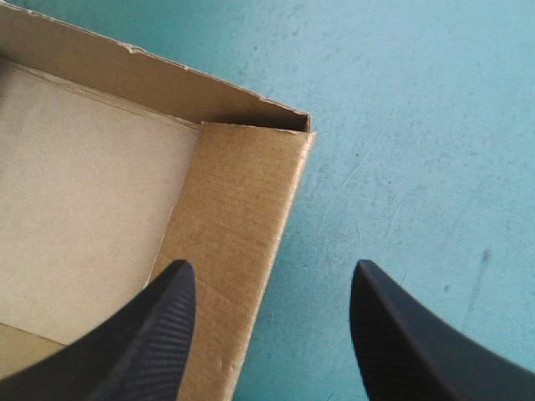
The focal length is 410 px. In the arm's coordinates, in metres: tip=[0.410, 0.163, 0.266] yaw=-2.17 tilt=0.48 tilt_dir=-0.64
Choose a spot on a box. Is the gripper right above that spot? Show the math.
Box: at (142, 163)
Where the gripper would land: (265, 270)
Error right in the picture ≈ -0.088 m
Error up in the picture ≈ 0.066 m
Picture right, in the arm's axes = (cos(yaw), sin(yaw)) = (cos(-2.17), sin(-2.17)) = (-0.564, -0.826)
Picture up, in the arm's axes = (-sin(yaw), cos(yaw)) = (0.826, -0.564)
Move = error right × picture right + error up × picture up = -0.088 × (-0.564, -0.826) + 0.066 × (0.826, -0.564) = (0.104, 0.035) m
Target = tip + move = (0.410, 0.163) + (0.104, 0.035) = (0.514, 0.198) m
Distance to move = √(0.104² + 0.035²) = 0.110 m
Lined up (within 0.02 m)? 0.110 ≥ 0.02, so no
